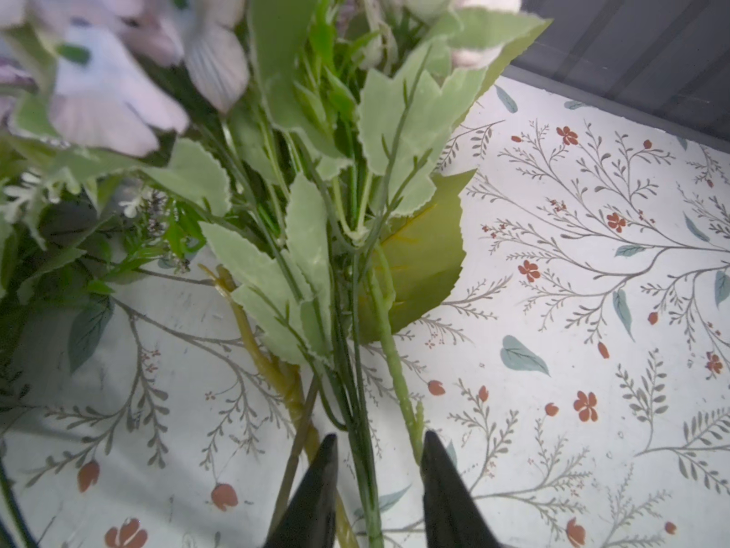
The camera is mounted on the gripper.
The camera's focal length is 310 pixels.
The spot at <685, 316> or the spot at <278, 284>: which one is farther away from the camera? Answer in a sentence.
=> Checking the spot at <685, 316> against the spot at <278, 284>, the farther from the camera turns out to be the spot at <685, 316>.
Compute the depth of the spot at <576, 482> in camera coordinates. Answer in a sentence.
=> From the lens, the spot at <576, 482> is about 0.161 meters away.
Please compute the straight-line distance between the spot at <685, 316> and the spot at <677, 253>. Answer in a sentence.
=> Going straight from the spot at <685, 316> to the spot at <677, 253> covers 0.047 meters.
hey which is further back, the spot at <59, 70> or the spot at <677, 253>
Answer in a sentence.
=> Comparing the spot at <677, 253> and the spot at <59, 70>, the more distant object is the spot at <677, 253>.
